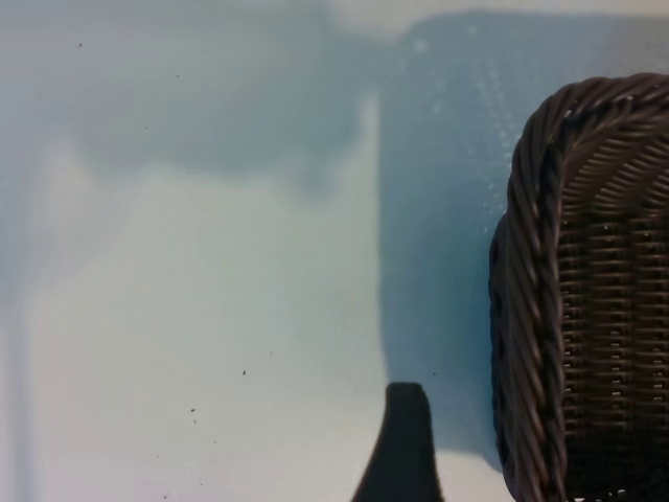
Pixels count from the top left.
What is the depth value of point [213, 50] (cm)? 16.5 centimetres
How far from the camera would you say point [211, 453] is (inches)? 6.6 inches
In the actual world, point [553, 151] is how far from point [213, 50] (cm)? 10.3 centimetres
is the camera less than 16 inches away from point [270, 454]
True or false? True
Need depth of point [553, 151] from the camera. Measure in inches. 5.2 inches
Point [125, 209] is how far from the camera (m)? 0.163 metres
